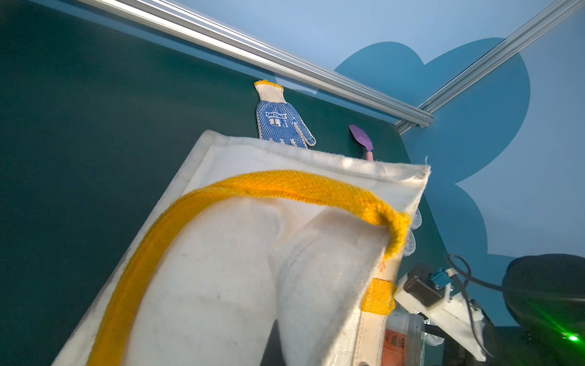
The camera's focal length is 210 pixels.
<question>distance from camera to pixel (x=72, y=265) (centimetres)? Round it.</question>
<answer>22 centimetres</answer>
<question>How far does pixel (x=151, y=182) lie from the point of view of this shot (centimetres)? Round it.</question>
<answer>29 centimetres</answer>
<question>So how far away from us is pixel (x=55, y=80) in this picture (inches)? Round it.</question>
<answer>11 inches</answer>
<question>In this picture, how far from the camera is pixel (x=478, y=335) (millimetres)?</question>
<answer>202 millimetres</answer>
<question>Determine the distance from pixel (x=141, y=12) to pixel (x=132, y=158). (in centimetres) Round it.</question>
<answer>20 centimetres</answer>
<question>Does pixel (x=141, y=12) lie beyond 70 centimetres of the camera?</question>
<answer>Nope</answer>
